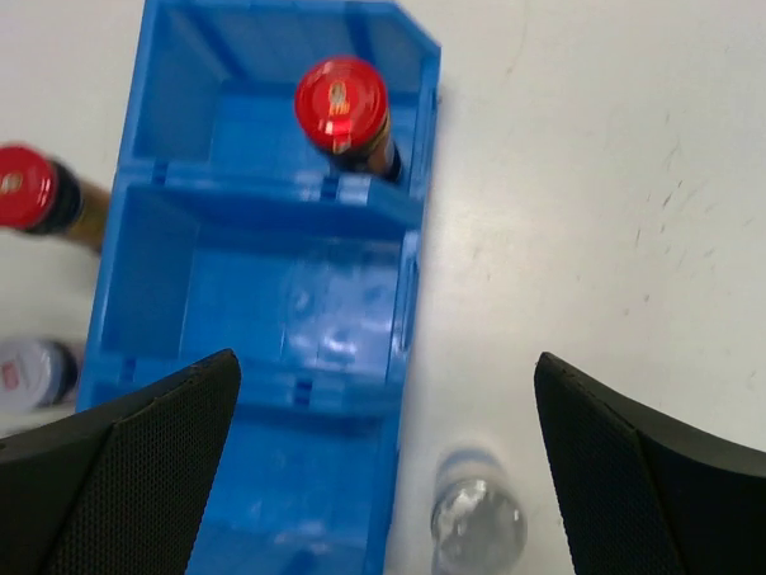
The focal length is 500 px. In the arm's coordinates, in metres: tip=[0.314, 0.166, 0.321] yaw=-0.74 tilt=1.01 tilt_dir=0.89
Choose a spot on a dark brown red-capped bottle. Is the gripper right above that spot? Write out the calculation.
Dark brown red-capped bottle: at (43, 199)
Where the gripper would land: (430, 367)
Gap right in the picture ~ -0.278 m
Gap up in the picture ~ 0.119 m
Picture right, in the arm's axes = (cos(yaw), sin(yaw)) = (cos(-0.74), sin(-0.74)) = (0.738, -0.674)
Picture up, in the arm's axes = (-sin(yaw), cos(yaw)) = (0.674, 0.738)
Move = gap right * picture right + gap up * picture up = -0.278 * (0.738, -0.674) + 0.119 * (0.674, 0.738) = (-0.125, 0.275) m
New position = tip + move = (0.314, 0.166) + (-0.125, 0.275) = (0.189, 0.441) m
Length of the move = sqrt((-0.125)**2 + 0.275**2) = 0.302 m
Lined up (within 0.02 m)? 0.302 >= 0.02, so no
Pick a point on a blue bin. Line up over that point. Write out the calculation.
Blue bin: at (251, 249)
Where the gripper would land: (430, 367)
Gap right in the picture ~ -0.172 m
Gap up in the picture ~ 0.111 m
Picture right, in the arm's axes = (cos(yaw), sin(yaw)) = (cos(-0.74), sin(-0.74)) = (0.738, -0.674)
Picture up, in the arm's axes = (-sin(yaw), cos(yaw)) = (0.674, 0.738)
Move = gap right * picture right + gap up * picture up = -0.172 * (0.738, -0.674) + 0.111 * (0.674, 0.738) = (-0.052, 0.198) m
New position = tip + move = (0.314, 0.166) + (-0.052, 0.198) = (0.262, 0.364) m
Length of the move = sqrt((-0.052)**2 + 0.198**2) = 0.205 m
Lined up before moving (within 0.02 m)? 0.205 >= 0.02, so no
